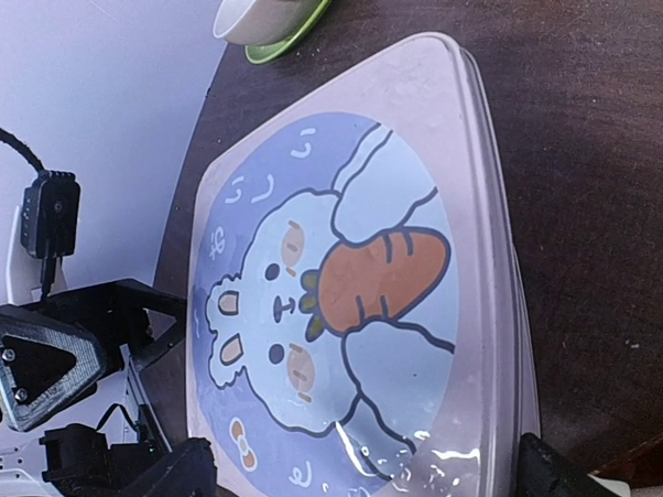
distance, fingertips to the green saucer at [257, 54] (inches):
14.1
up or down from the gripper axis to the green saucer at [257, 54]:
up
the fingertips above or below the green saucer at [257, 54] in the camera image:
below
